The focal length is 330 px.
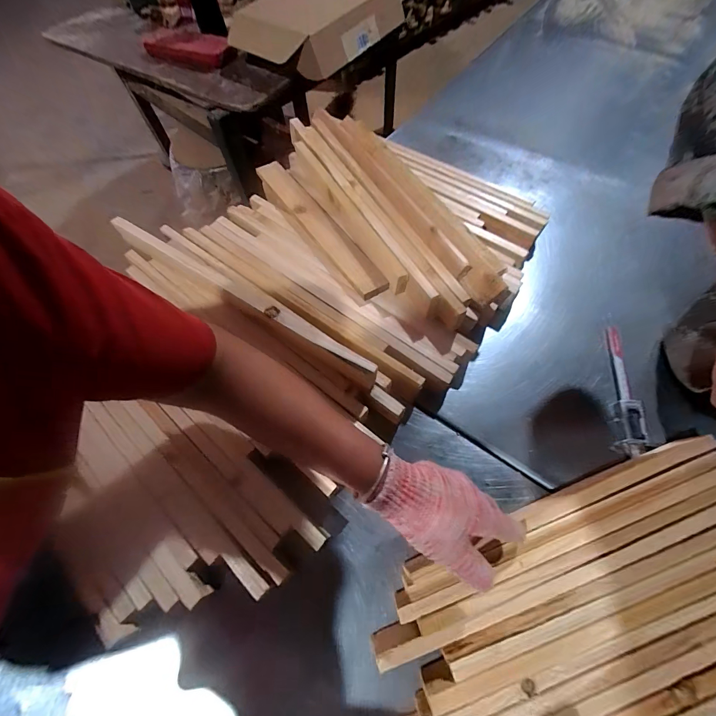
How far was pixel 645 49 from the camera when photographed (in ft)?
3.094

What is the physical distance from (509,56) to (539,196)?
1.612 feet

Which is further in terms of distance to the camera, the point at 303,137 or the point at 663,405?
the point at 303,137

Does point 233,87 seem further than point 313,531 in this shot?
Yes

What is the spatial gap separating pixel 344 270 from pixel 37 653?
61.0 cm

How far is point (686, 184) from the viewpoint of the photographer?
1.094ft

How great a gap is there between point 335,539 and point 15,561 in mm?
294

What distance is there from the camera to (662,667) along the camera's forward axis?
1.029ft

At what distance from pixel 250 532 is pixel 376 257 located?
0.424m

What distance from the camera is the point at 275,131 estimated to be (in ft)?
3.643

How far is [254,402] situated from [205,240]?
16.50 inches

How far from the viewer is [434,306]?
48.2cm

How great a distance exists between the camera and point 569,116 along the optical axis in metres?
0.777

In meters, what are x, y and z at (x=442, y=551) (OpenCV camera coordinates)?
(0.073, 0.166, 0.283)

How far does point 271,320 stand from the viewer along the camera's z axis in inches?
18.09

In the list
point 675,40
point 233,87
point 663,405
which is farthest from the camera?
point 675,40

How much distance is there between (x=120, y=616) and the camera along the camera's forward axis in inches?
13.69

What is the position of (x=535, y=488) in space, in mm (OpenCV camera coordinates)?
(232, 171, 430)

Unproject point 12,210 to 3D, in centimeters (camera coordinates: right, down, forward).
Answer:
(-18.5, -7.9, 17.6)

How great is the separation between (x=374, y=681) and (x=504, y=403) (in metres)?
0.374

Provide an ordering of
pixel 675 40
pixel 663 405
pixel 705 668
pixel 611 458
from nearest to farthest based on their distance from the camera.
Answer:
pixel 705 668 < pixel 611 458 < pixel 663 405 < pixel 675 40

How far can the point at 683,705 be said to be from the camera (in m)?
0.302

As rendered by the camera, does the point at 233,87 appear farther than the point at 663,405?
Yes
